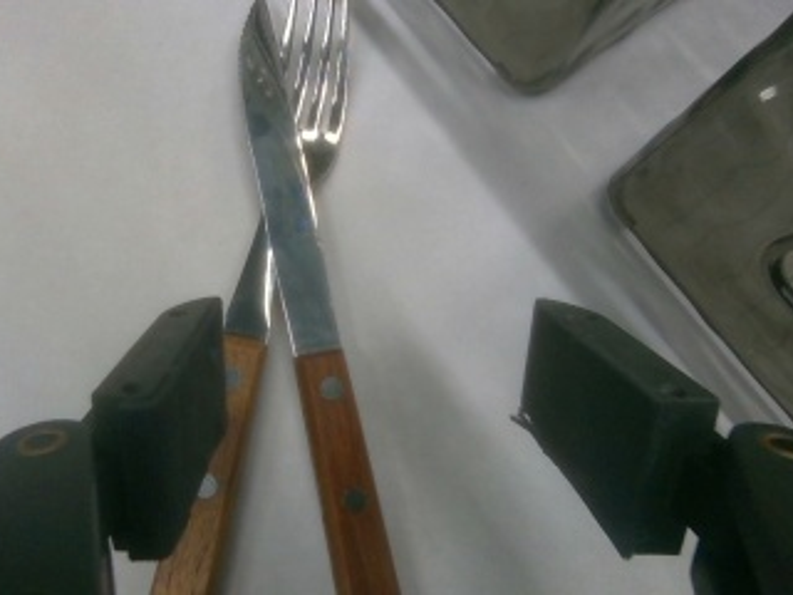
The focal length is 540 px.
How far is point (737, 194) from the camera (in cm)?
11.0
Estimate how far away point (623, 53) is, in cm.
16.1
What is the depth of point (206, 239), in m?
0.158
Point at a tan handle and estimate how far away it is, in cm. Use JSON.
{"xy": [355, 524], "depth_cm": 13.0}
